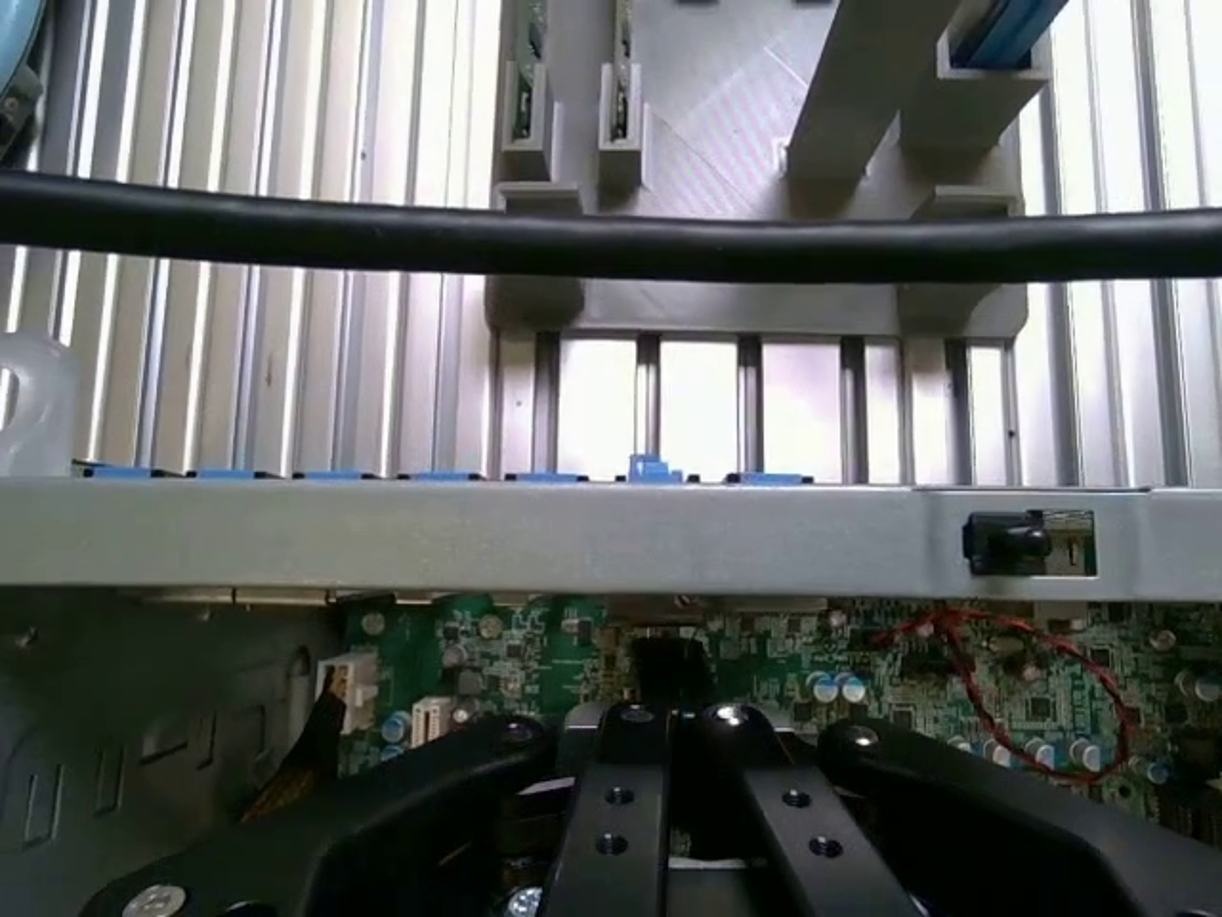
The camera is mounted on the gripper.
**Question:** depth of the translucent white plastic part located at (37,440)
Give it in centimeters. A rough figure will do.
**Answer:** Roughly 15cm.

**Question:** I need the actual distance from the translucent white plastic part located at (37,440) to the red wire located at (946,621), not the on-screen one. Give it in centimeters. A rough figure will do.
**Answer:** Looks like 26cm.

